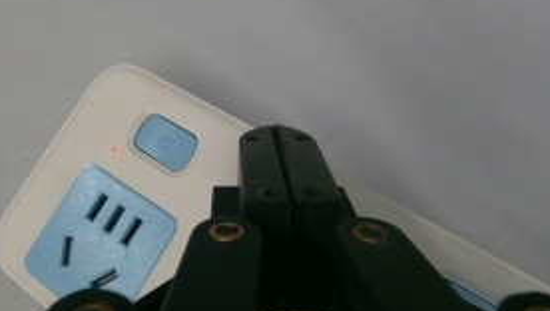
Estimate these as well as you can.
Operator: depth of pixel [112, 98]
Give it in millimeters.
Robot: about 124mm
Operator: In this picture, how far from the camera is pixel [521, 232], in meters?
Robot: about 0.130m
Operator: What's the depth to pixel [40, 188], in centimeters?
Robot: about 12.0cm
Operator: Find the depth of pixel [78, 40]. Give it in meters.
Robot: about 0.164m
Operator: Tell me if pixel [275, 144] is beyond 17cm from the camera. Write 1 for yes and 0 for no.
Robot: 0
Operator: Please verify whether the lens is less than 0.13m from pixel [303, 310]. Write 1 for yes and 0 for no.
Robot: 1
